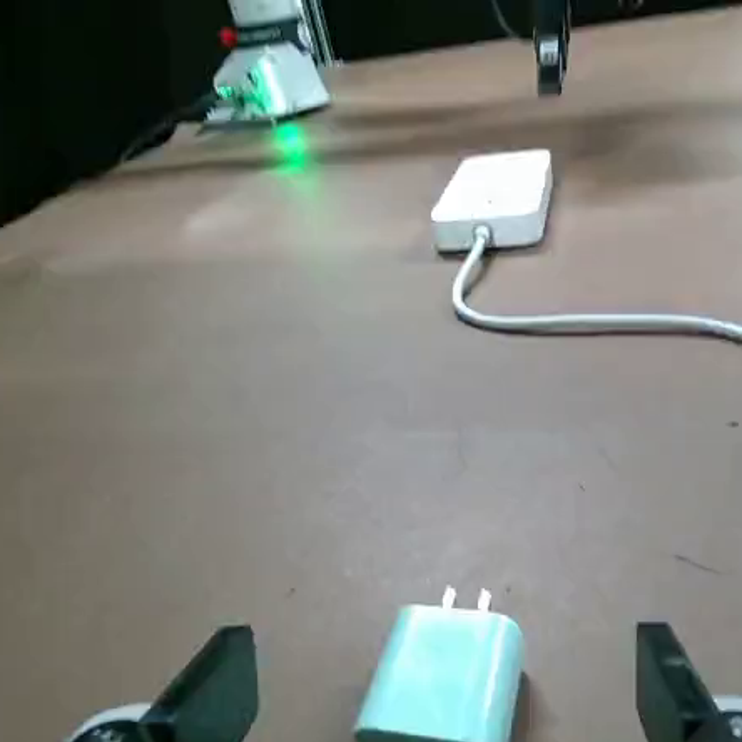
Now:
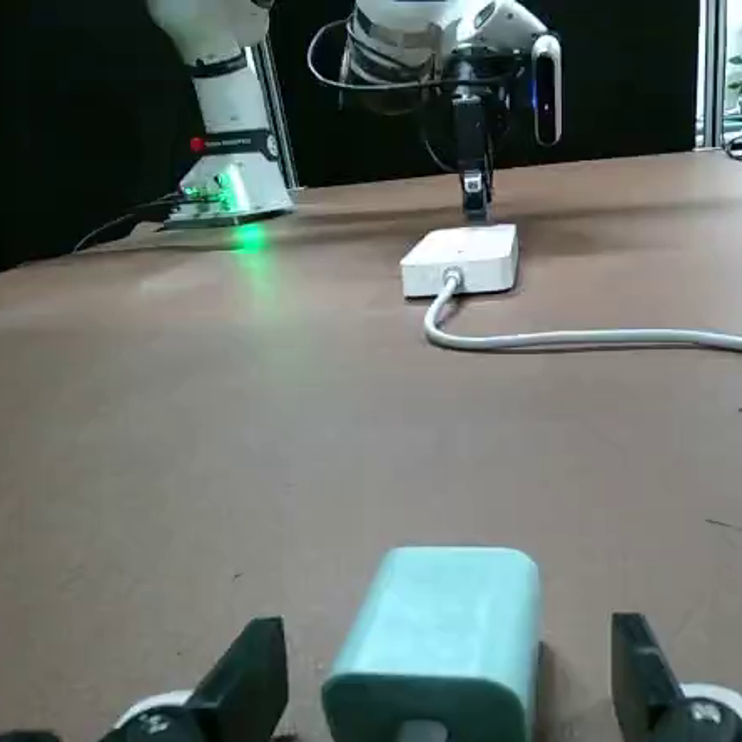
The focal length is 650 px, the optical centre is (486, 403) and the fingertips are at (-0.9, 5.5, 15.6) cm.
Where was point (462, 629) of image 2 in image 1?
[455, 695]
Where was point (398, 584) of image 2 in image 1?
[409, 647]
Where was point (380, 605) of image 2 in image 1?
[393, 667]
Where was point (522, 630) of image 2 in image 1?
[501, 695]
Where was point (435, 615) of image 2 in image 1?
[435, 680]
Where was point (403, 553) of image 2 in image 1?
[413, 614]
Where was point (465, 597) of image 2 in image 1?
[459, 664]
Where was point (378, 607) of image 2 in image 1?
[392, 669]
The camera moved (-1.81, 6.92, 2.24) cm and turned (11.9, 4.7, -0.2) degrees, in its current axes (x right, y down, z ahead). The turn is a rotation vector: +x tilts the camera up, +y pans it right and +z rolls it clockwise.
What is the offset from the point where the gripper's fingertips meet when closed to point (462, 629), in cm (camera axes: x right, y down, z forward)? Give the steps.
Match in image 1: (455, 695)
Lens distortion: small
Corrected for the turn = (455, 695) rotated by (-11.9, -4.7, 0.2) degrees = (392, 880)
Disparity in y = 880 − 629 = 251 px
Pixels from centre = 880 − 403 = 477 px
Depth = (focal length × move down − pixels from centre × move ahead) ÷ disparity = (650 × 6.92 − 477 × 2.24) ÷ 251 = (4498 − 1068.48) ÷ 251 = 3429.52 ÷ 251 = 13.7 cm
Right of the camera = (x − centre x) × depth ÷ focal length = (462 − 486) × 13.7 ÷ 650 = -0.5 cm
Down from the camera = (y − centre y) × depth ÷ focal length = (629 − 403) × 13.7 ÷ 650 = 4.8 cm
Offset = (right, down, depth) − fingertips = (-0.5, 4.8, 13.7) − (-0.9, 5.5, 15.6) = (0.4, -0.7, -1.9) cm
Would closing now pinch that exact spot? yes
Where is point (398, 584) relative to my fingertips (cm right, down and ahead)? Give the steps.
Match in image 1: (409, 647)
Lens distortion: small
Corrected for the turn = (409, 647) rotated by (-11.9, -4.7, 0.2) degrees = (341, 821)
Disparity in y = 821 − 584 = 237 px
Pixels from centre = 821 − 403 = 418 px
Depth = (focal length × move down − pixels from centre × move ahead) ÷ disparity = (650 × 6.92 − 418 × 2.24) ÷ 237 = (4498 − 936.32) ÷ 237 = 3561.68 ÷ 237 = 15.0 cm
Right of the camera = (x − centre x) × depth ÷ focal length = (398 − 486) × 15.0 ÷ 650 = -2.0 cm
Down from the camera = (y − centre y) × depth ÷ focal length = (584 − 403) × 15.0 ÷ 650 = 4.2 cm
Offset = (right, down, depth) − fingertips = (-2.0, 4.2, 15.0) − (-0.9, 5.5, 15.6) = (-1.1, -1.3, -0.6) cm
Would closing now pinch that exact spot? maybe
